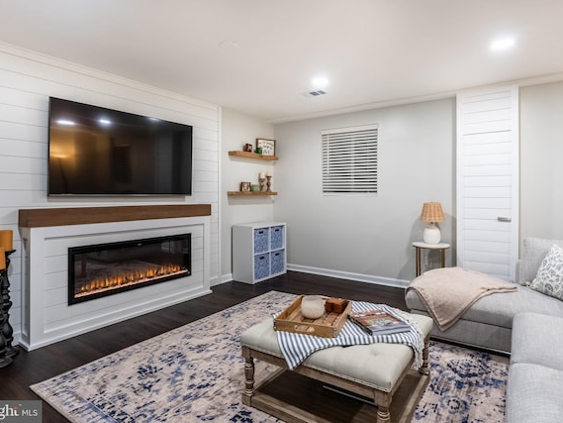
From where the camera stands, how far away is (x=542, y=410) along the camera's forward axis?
1.25 meters

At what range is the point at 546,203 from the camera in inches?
139

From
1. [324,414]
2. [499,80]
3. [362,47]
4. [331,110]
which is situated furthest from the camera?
[331,110]

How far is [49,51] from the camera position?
2930 millimetres

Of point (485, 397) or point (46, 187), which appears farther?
point (46, 187)

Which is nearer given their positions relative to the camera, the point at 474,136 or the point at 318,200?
the point at 474,136

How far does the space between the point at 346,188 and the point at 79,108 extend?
3.43 meters

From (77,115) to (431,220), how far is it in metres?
3.88

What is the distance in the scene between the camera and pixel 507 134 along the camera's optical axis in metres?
3.65

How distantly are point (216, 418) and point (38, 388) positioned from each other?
1.24 m

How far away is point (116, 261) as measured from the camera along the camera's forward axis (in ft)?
11.4

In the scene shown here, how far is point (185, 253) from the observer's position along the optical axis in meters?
4.12

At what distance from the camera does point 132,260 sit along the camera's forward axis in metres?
3.60

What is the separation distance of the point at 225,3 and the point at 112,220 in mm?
2261

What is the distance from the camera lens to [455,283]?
111 inches

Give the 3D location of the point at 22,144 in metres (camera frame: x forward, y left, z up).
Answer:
(2.91, 2.22, 0.58)

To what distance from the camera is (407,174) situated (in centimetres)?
442

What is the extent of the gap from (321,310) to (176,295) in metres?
2.40

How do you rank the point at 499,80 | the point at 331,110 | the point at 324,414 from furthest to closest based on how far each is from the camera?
the point at 331,110, the point at 499,80, the point at 324,414

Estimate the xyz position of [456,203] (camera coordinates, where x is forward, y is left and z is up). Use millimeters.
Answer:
(3993, -2132, 97)

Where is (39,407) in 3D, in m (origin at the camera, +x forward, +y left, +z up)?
(2.01, 1.43, -1.16)

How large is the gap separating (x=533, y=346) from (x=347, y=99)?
11.1 feet

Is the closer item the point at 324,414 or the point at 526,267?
the point at 324,414
